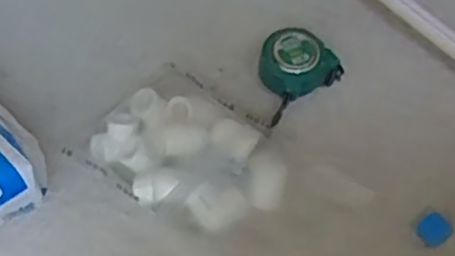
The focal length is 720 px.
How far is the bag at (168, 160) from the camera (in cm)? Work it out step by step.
Endpoints: (117, 104), (271, 210)
Physical size ≈ 16.8 cm
Apparent size = √((271 − 117)² + (210 − 104)²) = 187 px
Depth = focal length × physical size ÷ apparent size = 720 × 16.8 ÷ 187 = 64.7 cm
